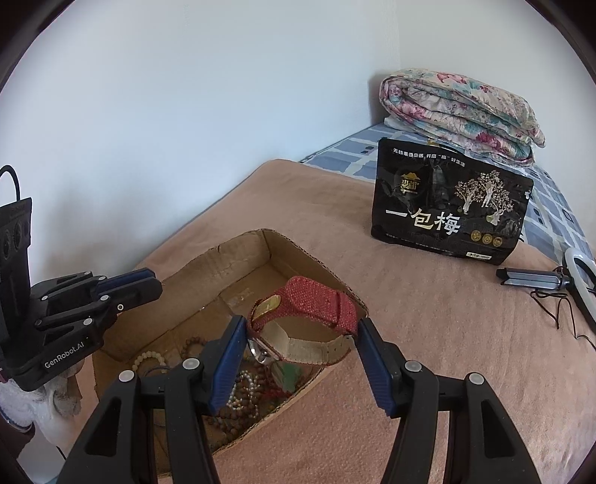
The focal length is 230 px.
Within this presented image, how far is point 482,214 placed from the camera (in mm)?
242

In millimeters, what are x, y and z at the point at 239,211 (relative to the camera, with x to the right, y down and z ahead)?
(-108, -58, 419)

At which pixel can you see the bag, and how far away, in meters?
[449,214], 0.266 meters

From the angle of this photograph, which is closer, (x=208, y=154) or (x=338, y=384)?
(x=338, y=384)

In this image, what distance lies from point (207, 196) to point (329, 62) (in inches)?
22.27

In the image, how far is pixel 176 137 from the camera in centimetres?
33.9

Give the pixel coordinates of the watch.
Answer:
[303, 323]

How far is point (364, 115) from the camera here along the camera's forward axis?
2.793ft

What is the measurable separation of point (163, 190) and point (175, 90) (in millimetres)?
185

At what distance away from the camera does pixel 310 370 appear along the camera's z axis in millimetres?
196

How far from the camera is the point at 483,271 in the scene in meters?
0.27

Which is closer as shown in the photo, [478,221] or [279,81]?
[478,221]

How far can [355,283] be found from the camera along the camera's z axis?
0.28 metres

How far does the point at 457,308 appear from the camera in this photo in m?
0.23

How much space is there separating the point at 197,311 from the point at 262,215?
0.672ft

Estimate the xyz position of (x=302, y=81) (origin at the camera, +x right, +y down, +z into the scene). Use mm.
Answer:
(11, -439, 518)

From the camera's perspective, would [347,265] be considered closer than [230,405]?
No

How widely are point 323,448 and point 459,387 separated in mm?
156

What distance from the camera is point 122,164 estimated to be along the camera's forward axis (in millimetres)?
276
